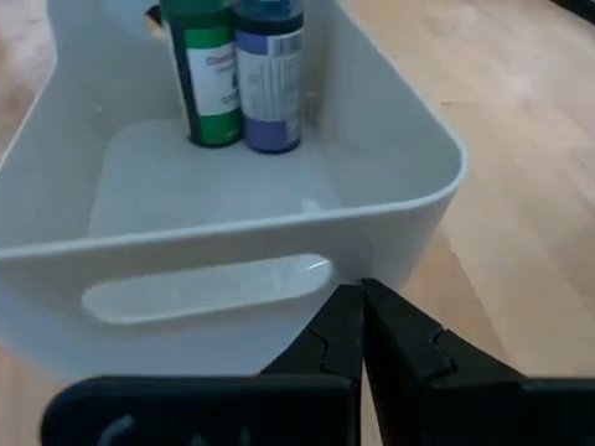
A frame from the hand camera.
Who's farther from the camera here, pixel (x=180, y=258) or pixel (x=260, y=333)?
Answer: pixel (x=260, y=333)
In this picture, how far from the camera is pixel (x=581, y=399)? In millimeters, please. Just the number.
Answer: 34
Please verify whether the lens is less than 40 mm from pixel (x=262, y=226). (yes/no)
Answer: No
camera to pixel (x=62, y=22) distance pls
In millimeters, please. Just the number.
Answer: 204
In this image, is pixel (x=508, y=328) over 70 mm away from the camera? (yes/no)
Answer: Yes
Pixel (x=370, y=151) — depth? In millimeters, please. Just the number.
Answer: 175
